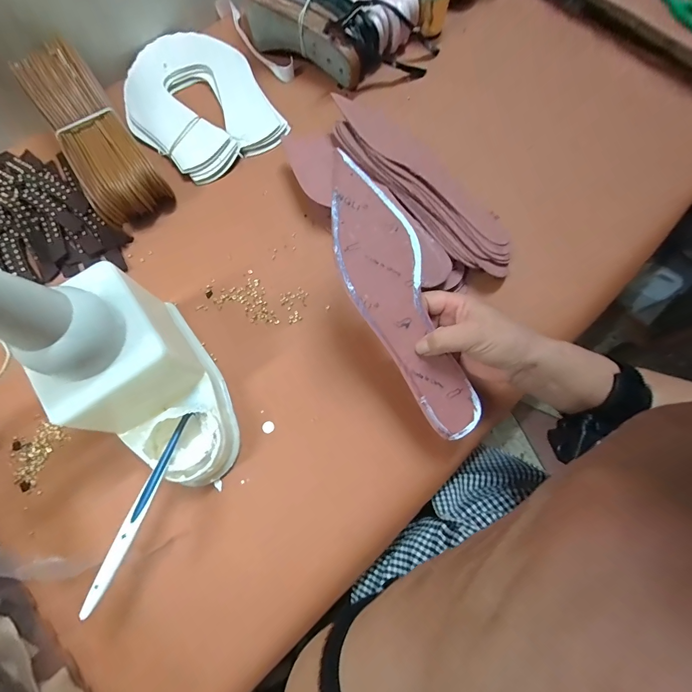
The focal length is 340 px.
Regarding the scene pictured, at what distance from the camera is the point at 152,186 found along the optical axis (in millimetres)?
406

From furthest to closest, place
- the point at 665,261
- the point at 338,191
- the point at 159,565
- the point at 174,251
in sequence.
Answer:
the point at 665,261 > the point at 174,251 > the point at 159,565 > the point at 338,191

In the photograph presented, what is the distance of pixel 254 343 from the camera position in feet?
1.279

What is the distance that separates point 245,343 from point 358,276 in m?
0.168

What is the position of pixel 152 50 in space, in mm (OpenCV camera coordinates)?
(-280, -427, 494)

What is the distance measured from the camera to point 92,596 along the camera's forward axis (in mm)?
248

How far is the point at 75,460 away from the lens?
35.3 cm

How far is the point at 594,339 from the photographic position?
1069mm

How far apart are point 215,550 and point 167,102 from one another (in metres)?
0.567

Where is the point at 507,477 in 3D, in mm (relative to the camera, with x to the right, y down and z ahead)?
(206, 168, 435)

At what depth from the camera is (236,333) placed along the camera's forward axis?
1.282 ft

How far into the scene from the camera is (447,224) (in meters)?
0.387

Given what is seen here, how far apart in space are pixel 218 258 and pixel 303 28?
1.086ft

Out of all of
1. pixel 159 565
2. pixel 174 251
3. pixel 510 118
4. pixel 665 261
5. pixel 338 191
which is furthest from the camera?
pixel 665 261

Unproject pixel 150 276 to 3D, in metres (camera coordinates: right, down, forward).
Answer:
(-0.236, -0.084, 0.412)

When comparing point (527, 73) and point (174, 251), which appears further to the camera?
point (527, 73)

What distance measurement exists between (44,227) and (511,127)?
613mm

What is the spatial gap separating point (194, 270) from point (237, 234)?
69 mm

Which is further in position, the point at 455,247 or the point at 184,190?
the point at 184,190

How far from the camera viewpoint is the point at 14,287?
20.7 centimetres

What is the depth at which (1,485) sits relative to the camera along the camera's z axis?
13.38 inches

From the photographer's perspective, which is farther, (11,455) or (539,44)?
(539,44)

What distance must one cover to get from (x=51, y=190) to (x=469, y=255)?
0.517m
